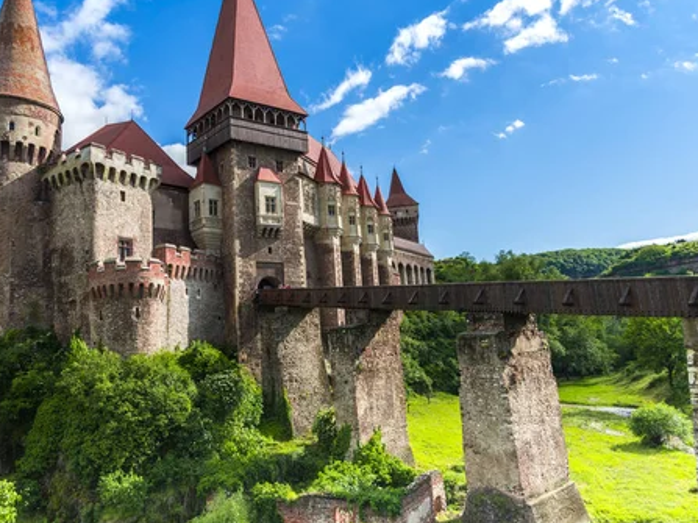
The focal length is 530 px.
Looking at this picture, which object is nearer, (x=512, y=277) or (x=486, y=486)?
(x=486, y=486)

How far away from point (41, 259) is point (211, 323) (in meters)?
8.75

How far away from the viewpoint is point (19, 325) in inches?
920

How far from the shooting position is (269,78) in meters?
30.5

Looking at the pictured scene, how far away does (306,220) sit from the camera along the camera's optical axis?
1268 inches

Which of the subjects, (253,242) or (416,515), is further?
(253,242)

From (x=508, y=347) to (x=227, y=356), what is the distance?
45.8 ft

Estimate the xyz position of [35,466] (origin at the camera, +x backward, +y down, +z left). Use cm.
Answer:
(-1916, 772, 1185)

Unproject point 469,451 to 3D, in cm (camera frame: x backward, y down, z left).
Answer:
(-1583, 554, -346)

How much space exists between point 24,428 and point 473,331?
18.5 m

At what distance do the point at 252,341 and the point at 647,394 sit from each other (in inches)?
1209

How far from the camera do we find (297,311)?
1060 inches

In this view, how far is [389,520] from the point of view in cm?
1603

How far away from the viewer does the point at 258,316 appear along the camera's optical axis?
26443 millimetres

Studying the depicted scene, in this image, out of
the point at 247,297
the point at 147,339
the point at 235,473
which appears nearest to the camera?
the point at 235,473

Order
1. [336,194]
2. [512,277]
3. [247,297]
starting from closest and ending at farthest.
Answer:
1. [247,297]
2. [336,194]
3. [512,277]

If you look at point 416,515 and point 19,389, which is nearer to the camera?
point 416,515

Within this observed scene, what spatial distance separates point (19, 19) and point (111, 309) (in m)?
16.3

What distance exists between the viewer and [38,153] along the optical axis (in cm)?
2476

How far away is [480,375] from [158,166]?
19.7m

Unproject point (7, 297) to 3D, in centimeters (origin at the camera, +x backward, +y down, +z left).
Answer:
(-2325, 167, 1586)

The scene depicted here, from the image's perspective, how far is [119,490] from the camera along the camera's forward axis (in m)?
17.4

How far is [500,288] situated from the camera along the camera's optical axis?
15.9m
